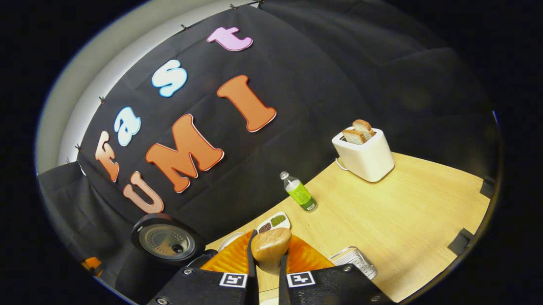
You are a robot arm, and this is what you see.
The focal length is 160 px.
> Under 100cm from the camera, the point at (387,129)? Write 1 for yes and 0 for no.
1
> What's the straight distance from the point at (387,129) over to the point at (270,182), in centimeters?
About 75.2cm
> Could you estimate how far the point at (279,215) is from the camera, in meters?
About 0.654m
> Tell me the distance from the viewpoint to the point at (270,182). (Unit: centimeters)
About 78.9cm
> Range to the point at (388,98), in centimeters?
About 57.6cm
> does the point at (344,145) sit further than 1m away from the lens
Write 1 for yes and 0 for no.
0
